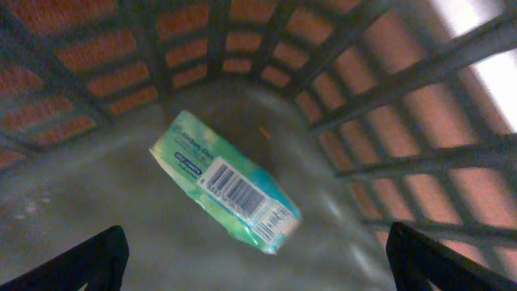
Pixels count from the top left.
the green tissue pack at (230, 186) len: 8 cm
the green tissue pack at (230, 186) width, estimated: 3 cm
